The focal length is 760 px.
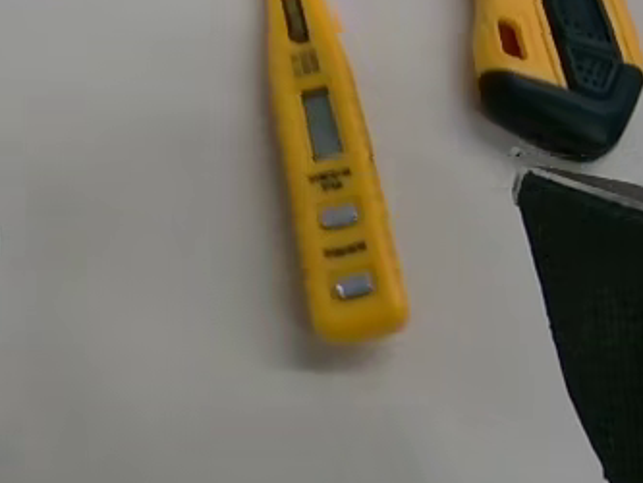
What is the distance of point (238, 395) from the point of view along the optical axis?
0.453ft

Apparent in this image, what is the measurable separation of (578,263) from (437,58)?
0.104 metres

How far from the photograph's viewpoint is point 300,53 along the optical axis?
174 millimetres

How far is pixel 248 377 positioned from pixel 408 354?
3.0 cm

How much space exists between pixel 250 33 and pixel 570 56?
7.5cm

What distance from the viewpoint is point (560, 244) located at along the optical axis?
94 mm

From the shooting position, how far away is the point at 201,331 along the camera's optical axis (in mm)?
144

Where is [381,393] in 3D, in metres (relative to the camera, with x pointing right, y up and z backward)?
(0.010, -0.027, -0.140)

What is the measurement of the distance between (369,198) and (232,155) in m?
0.032

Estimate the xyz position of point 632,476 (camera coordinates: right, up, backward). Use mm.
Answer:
(30, -23, -80)

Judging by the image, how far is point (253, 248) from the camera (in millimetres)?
154

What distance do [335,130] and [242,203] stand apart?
0.083 ft

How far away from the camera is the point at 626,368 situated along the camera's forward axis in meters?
0.081

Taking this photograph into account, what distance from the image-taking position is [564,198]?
9.3 cm

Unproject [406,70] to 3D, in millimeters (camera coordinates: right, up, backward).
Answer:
(19, 40, -181)

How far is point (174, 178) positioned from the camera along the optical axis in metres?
0.160

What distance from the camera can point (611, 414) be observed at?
0.274ft

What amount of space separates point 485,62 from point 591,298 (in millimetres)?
105
